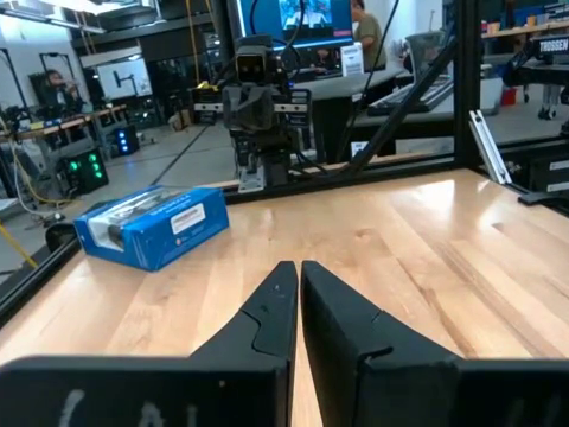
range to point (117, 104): 5.26 m
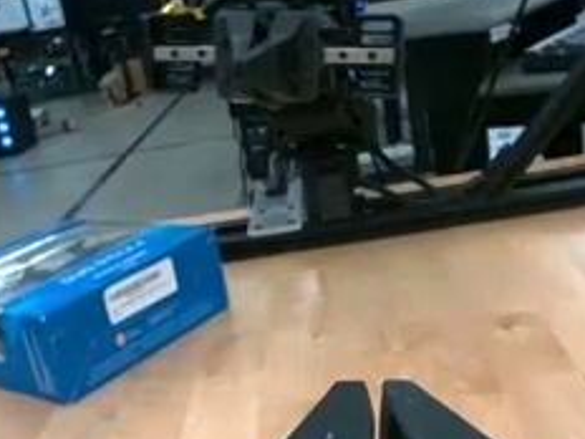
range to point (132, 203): 4.15 m
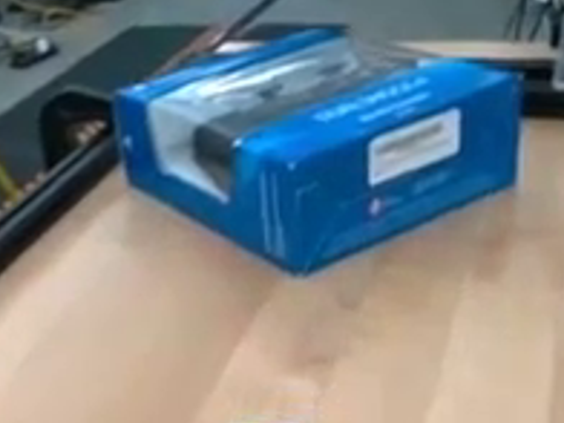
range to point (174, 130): 0.56 m
